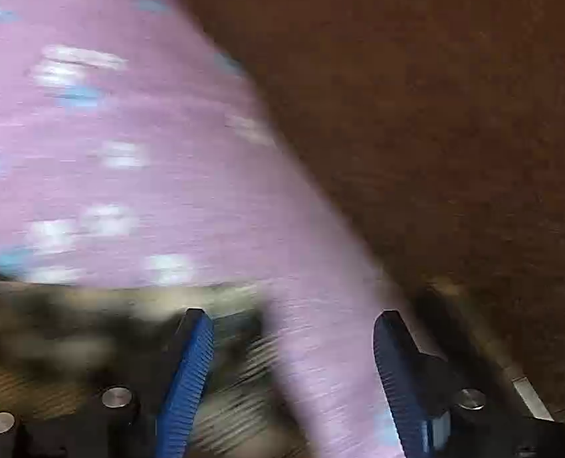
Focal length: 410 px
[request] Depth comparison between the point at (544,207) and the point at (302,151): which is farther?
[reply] point at (302,151)
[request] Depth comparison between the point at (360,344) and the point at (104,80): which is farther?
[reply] point at (104,80)
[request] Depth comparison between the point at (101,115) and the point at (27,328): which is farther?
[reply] point at (101,115)
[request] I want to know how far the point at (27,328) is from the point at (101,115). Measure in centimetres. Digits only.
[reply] 13.3
